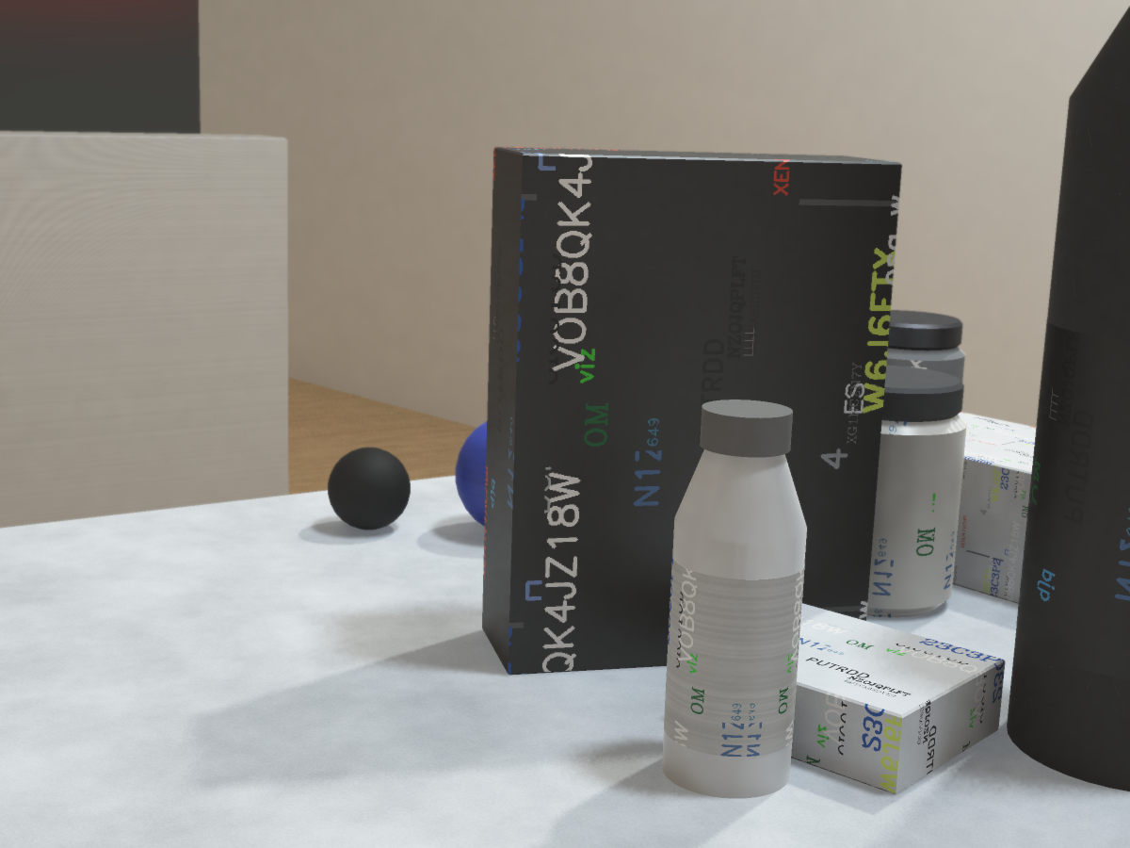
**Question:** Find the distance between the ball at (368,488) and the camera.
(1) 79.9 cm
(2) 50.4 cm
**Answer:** 1

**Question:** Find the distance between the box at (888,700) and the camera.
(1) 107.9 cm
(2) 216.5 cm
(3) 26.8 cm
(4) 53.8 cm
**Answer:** 4

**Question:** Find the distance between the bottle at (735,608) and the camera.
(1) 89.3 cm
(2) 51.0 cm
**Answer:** 2

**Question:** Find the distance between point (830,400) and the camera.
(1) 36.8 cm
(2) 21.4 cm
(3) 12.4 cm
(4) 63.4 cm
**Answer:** 4

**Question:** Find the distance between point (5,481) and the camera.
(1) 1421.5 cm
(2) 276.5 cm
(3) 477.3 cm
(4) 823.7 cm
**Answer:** 2

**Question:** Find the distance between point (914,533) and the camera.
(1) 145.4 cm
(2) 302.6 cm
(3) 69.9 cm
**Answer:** 3

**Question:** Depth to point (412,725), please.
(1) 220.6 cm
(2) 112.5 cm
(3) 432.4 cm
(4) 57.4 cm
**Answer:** 4

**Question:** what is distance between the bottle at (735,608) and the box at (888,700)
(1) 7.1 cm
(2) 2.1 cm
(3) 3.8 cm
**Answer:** 1

